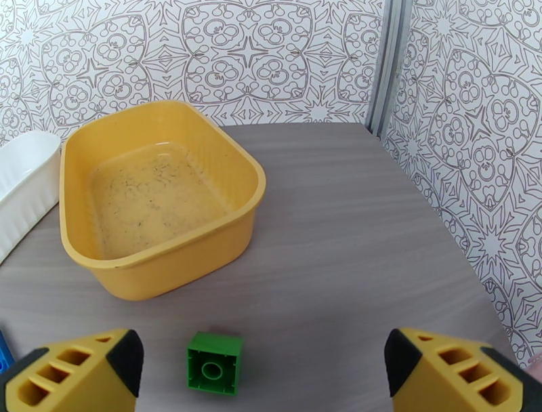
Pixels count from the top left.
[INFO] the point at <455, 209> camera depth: 0.329 m
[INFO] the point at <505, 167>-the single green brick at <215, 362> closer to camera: the single green brick at <215, 362>
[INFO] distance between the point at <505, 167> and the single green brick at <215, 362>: 0.345 m
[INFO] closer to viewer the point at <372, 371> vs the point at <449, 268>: the point at <372, 371>
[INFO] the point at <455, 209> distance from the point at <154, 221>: 0.372 m
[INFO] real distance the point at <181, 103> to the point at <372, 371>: 0.332 m
